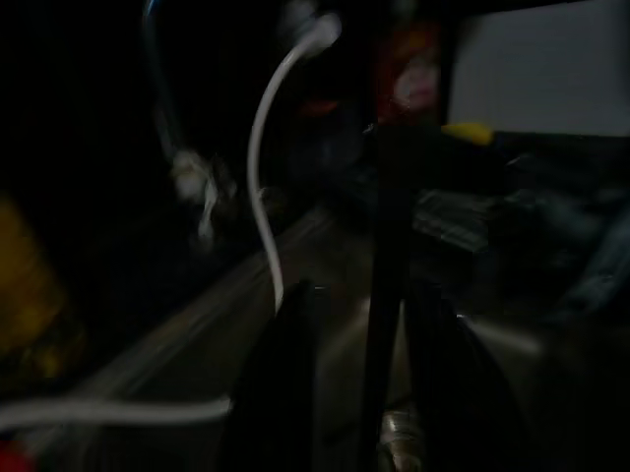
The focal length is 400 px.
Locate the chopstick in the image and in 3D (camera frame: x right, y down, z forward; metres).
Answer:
(386, 296), at (0.018, 0.017, 0.106)

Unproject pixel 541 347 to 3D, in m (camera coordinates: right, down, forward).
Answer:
(0.285, 0.149, 0.512)

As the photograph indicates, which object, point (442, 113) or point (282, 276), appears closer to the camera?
point (282, 276)

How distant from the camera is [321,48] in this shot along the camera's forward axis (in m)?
0.42

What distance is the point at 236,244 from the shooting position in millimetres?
486

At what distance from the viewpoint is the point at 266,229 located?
46.2 centimetres

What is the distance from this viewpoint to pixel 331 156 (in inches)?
23.85

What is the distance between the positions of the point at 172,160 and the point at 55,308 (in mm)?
178

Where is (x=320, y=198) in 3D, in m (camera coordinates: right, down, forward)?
(0.001, -0.050, 0.584)

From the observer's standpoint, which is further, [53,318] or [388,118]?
[388,118]

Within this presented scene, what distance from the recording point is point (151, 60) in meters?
0.37

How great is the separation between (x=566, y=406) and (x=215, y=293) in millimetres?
405

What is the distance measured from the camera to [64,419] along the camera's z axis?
31.6cm

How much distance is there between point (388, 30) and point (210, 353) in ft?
1.56

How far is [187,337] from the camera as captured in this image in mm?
408

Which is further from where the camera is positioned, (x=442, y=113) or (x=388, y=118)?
(x=442, y=113)

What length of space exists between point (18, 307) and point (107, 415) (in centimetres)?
11.6

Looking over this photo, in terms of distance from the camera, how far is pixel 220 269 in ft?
1.50
